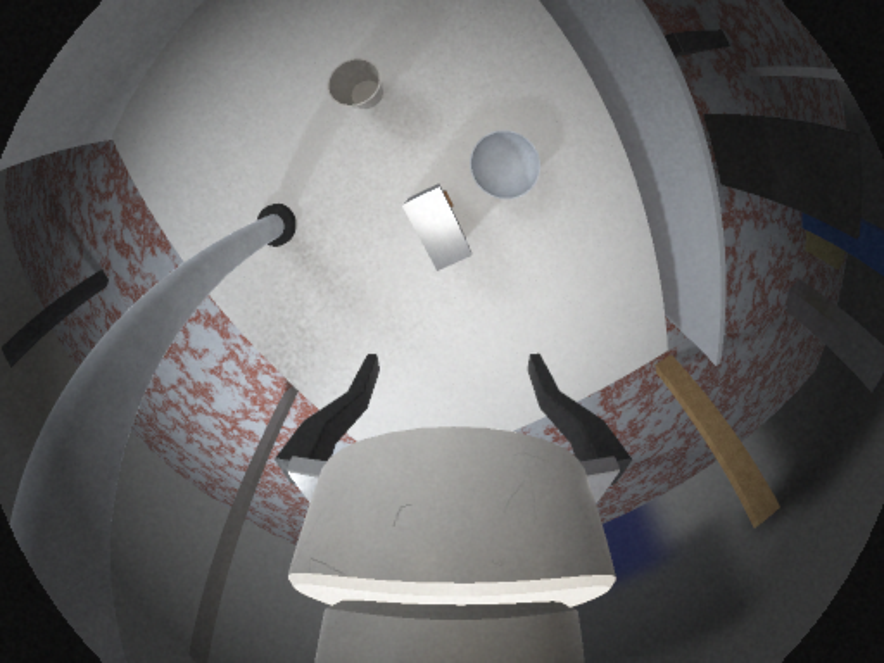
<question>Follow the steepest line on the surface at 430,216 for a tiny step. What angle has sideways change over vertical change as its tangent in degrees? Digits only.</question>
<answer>90</answer>
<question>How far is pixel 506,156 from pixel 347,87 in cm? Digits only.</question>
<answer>31</answer>
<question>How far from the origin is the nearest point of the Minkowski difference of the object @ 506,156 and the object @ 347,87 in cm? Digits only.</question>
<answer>18</answer>
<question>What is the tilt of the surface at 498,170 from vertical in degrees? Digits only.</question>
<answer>88</answer>
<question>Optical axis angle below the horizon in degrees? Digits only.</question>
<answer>58</answer>
